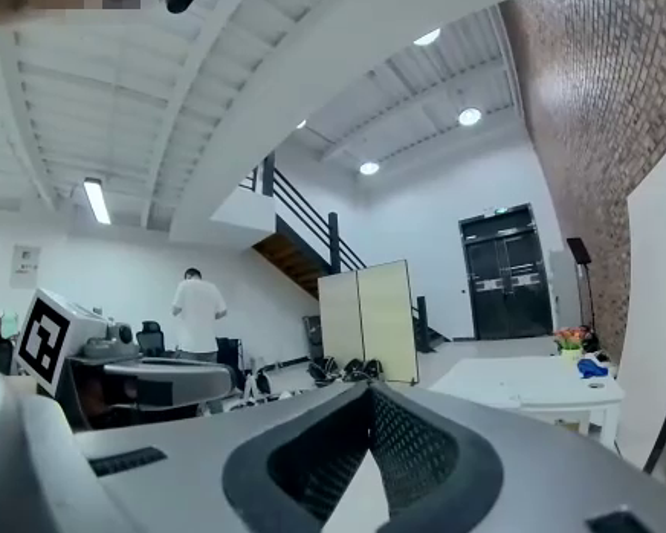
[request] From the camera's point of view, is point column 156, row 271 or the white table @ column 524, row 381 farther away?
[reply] Point column 156, row 271
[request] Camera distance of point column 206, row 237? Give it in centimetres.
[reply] 374.2 cm
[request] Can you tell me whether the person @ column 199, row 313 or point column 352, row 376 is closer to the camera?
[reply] The person @ column 199, row 313
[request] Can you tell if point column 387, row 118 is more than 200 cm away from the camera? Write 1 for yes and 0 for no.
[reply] 1
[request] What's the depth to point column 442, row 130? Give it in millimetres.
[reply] 5770 mm
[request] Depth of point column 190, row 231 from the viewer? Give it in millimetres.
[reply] 3423 mm
